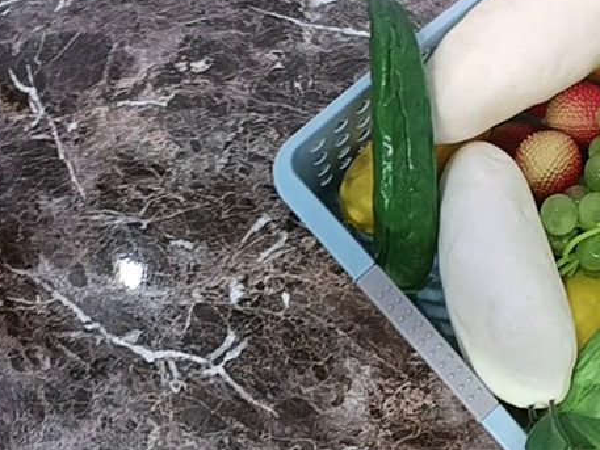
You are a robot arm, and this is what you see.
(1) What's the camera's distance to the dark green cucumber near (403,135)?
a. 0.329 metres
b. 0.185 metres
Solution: b
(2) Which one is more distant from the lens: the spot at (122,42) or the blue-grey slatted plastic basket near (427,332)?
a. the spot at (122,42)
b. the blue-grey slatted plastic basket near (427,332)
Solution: a
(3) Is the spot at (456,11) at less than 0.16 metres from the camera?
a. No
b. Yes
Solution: a
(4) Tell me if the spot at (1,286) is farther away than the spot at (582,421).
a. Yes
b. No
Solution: a
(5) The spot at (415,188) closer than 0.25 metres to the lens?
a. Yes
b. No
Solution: a
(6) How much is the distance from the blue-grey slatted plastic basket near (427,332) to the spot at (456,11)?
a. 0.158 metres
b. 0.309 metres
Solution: a
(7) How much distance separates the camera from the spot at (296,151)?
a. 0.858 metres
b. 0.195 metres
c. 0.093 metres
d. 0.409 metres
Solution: b
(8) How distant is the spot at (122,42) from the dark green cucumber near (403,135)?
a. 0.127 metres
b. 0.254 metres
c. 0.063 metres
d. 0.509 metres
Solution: b
